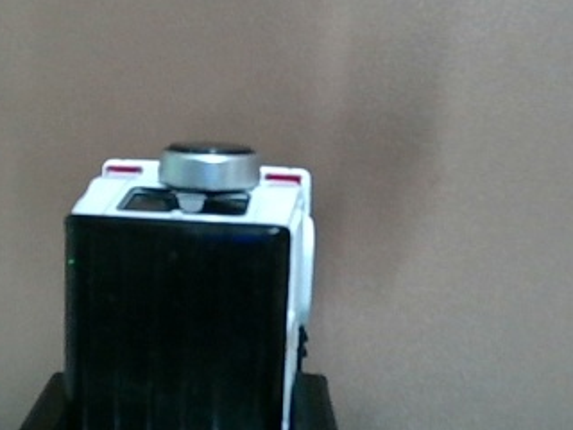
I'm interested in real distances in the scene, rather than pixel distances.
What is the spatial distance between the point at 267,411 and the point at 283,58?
0.080m

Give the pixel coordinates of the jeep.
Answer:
[190, 355]

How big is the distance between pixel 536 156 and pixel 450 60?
0.100 ft

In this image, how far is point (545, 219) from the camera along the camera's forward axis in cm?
16.9

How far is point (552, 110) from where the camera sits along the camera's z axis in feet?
0.540

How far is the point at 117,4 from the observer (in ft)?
0.532

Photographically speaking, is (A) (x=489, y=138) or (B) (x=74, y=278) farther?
(A) (x=489, y=138)

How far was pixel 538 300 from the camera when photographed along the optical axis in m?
0.173

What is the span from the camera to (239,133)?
167 millimetres

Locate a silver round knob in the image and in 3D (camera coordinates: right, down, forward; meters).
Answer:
[208,167], at (-0.015, -0.009, 0.134)

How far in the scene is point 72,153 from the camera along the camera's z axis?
16.9 centimetres

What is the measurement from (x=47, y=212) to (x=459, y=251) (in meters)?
0.102

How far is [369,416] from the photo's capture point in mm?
180

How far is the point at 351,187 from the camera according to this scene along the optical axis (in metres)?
0.169

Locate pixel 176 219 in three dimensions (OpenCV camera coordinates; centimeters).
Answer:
(-2.0, 0.1, 12.6)

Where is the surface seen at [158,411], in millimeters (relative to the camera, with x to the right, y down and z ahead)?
(-24, 37, 132)

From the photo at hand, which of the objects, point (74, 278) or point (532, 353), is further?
point (532, 353)
